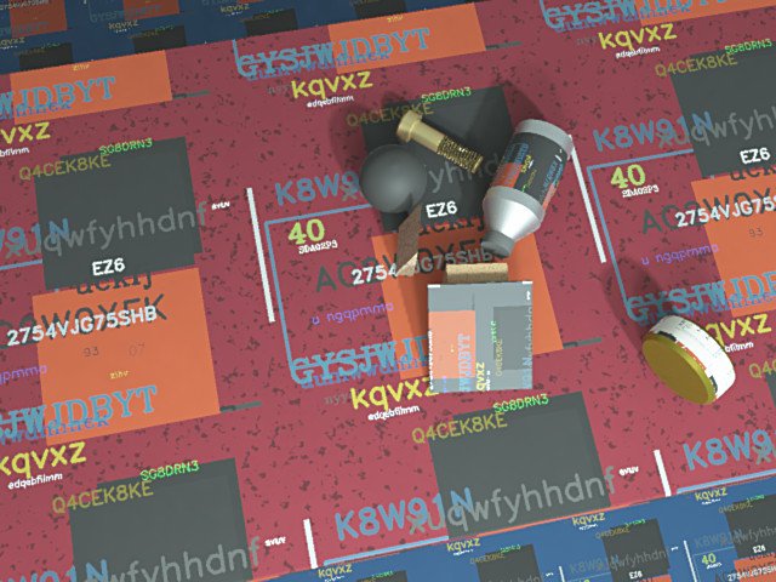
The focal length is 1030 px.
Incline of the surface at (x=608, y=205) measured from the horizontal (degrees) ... 0
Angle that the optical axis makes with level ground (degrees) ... 72
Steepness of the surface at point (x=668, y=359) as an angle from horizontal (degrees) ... 90
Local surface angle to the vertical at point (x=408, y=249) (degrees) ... 15
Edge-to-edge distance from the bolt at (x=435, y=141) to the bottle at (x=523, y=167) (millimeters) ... 19
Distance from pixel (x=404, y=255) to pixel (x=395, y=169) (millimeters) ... 83
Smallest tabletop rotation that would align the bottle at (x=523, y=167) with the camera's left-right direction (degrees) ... 66
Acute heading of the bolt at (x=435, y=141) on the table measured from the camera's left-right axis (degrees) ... 31
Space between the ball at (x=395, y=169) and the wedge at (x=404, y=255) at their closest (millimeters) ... 8
